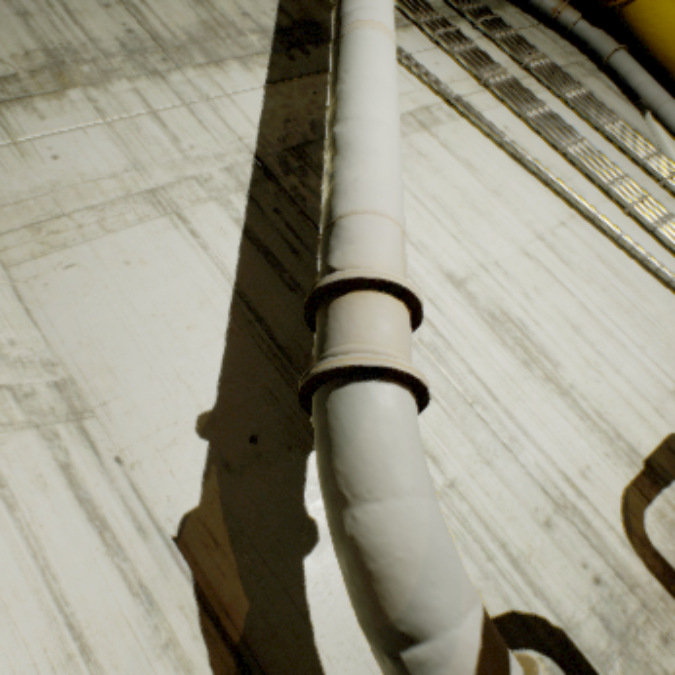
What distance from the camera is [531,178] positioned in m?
6.60

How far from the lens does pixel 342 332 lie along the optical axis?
3099 mm

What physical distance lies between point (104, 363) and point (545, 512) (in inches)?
121

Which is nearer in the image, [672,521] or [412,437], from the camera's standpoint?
[412,437]

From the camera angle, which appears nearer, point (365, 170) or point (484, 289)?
point (365, 170)

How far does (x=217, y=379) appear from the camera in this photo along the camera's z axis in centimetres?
407

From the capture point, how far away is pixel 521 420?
4.78 meters

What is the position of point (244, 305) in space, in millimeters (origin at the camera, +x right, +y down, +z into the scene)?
(-684, -246, 4468)

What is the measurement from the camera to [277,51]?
20.9ft

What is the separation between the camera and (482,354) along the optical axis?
197 inches

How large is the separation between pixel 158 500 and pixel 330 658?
125 cm

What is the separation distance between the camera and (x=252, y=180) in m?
5.20

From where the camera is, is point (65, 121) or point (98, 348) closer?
point (98, 348)

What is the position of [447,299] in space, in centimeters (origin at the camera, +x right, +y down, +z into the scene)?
(88, -33, 521)

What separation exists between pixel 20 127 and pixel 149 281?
5.76 feet

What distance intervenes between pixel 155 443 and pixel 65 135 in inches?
107

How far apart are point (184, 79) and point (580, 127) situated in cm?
466

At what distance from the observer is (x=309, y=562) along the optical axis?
3647 millimetres

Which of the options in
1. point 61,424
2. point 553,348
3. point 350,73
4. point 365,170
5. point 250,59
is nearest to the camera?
point 61,424

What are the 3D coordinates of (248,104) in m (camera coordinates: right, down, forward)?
(-0.85, -2.21, 5.74)

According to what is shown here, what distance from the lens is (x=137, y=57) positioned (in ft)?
18.3

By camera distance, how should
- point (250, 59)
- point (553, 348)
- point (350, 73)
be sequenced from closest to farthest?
point (350, 73) < point (553, 348) < point (250, 59)

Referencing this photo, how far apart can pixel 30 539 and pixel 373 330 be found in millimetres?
1867
